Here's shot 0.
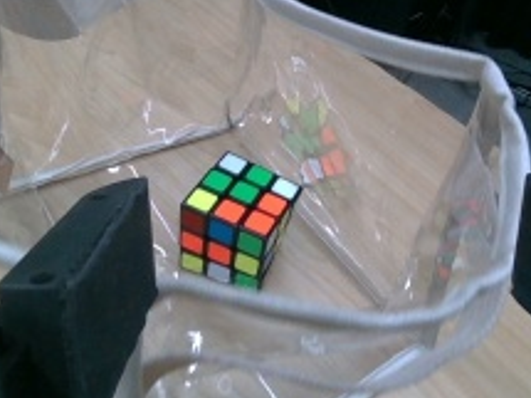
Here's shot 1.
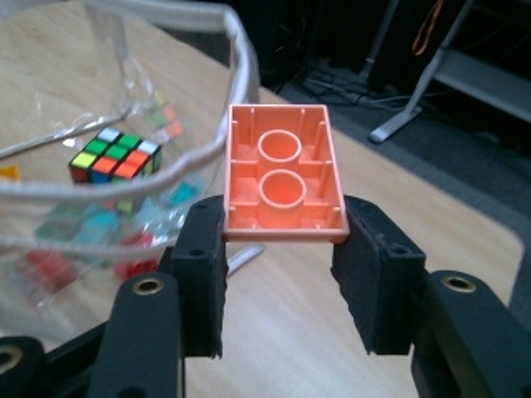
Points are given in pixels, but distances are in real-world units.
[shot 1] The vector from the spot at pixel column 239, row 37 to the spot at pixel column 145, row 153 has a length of 17 centimetres.
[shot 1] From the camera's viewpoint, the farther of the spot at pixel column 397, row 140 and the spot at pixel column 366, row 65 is the spot at pixel column 366, row 65.
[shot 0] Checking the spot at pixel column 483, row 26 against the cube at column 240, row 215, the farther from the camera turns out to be the spot at pixel column 483, row 26.
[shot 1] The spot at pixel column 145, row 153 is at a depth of 31 centimetres.
